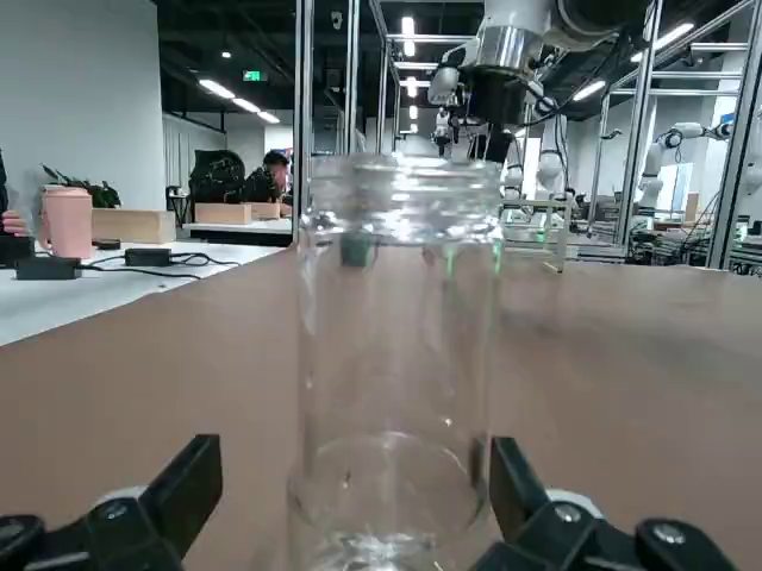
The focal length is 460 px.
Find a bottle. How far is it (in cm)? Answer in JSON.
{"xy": [400, 240], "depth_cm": 10.5}
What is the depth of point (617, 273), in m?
1.078
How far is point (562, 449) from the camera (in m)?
0.288
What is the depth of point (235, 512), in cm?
21.7
